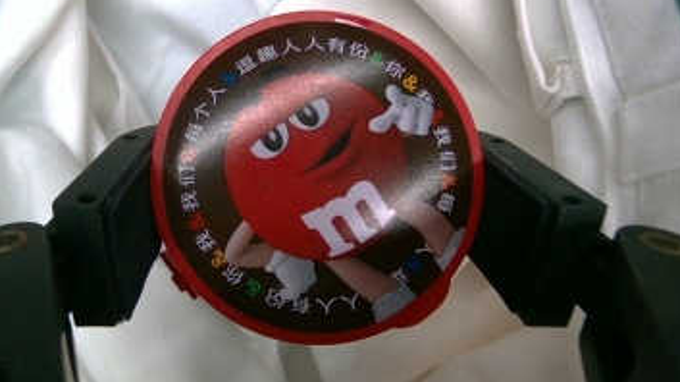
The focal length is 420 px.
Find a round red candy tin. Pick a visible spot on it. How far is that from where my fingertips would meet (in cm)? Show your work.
Where the fingertips would meet: pixel (318, 162), depth ≈ 11.2 cm
Round red candy tin: pixel (316, 164), depth ≈ 8.4 cm
Ahead = object depth - fingertip depth = 8.4 - 11.2 = -2.8 cm
Right of the fingertips ≈ -0.3 cm
Down from the fingertips ≈ 0.0 cm
Straight-line distance = sqrt(ahead^2 + right^2 + down^2) = sqrt((-2.8)^2 + (-0.3)^2 + 0.0^2) = 2.8 cm
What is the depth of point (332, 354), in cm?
16.0
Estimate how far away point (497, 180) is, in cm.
8.5
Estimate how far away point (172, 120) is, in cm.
8.4
